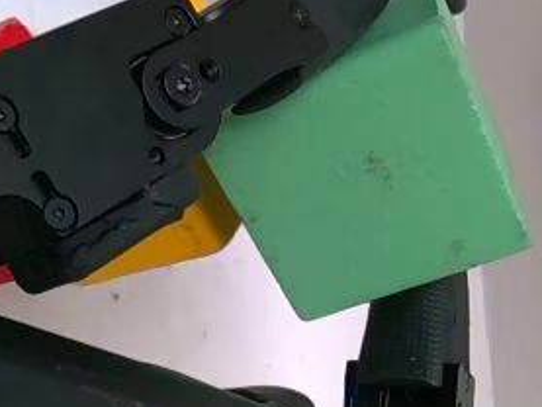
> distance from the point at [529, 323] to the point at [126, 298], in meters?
0.649 meters
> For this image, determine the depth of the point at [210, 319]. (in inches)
13.1 inches
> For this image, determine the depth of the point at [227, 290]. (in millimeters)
352 millimeters
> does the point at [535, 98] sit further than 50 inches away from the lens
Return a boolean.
false
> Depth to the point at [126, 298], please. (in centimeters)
28.6 centimeters
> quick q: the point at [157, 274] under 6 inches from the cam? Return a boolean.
false
